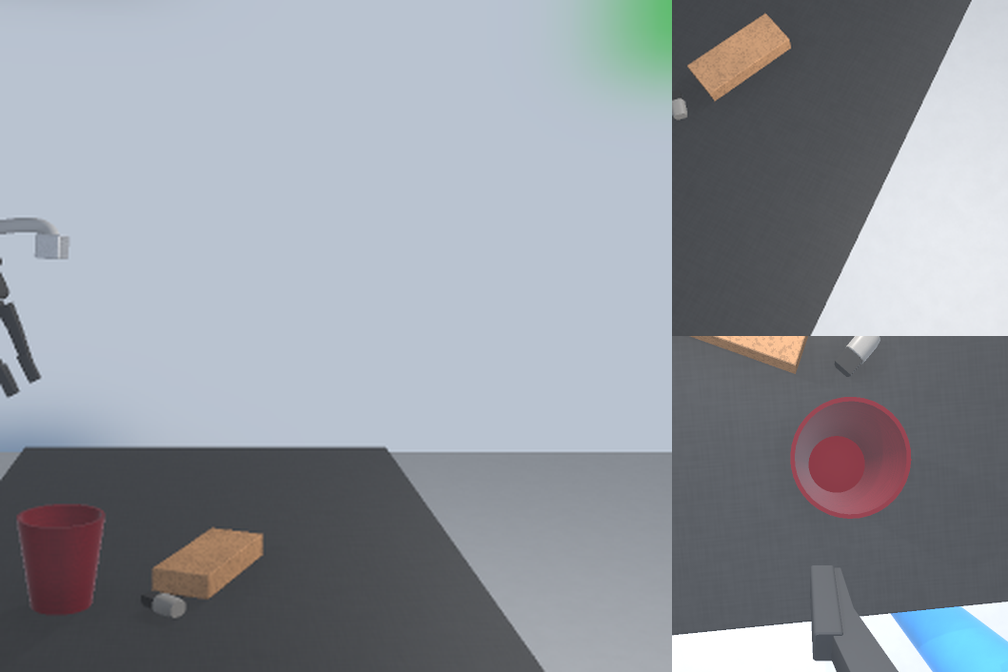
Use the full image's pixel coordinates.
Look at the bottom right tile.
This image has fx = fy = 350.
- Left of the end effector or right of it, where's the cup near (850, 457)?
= right
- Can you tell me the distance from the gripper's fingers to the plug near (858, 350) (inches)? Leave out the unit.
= 9.8
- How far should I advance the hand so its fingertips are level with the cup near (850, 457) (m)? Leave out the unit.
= 0.200
